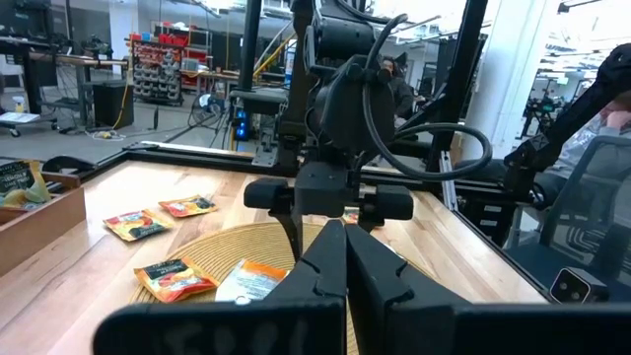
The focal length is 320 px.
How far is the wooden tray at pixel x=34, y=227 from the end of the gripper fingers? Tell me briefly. Around 0.432 metres to the wooden tray.
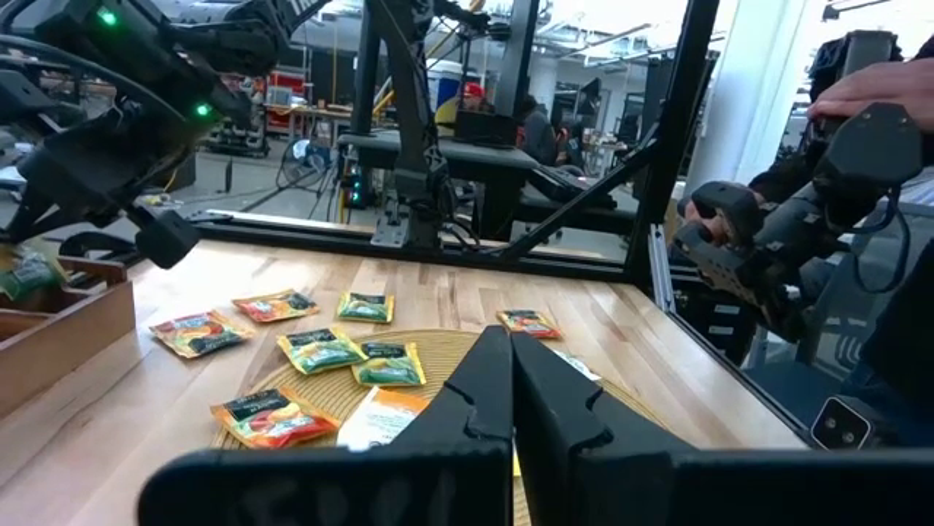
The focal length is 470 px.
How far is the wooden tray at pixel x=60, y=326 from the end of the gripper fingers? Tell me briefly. Around 0.438 metres to the wooden tray at pixel x=60, y=326.
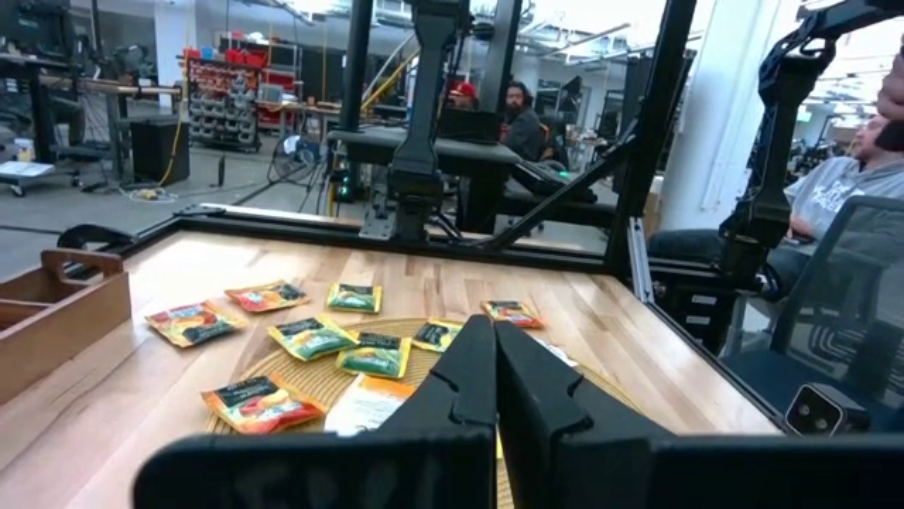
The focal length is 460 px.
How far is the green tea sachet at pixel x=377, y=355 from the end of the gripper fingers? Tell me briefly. Around 0.351 metres to the green tea sachet at pixel x=377, y=355.
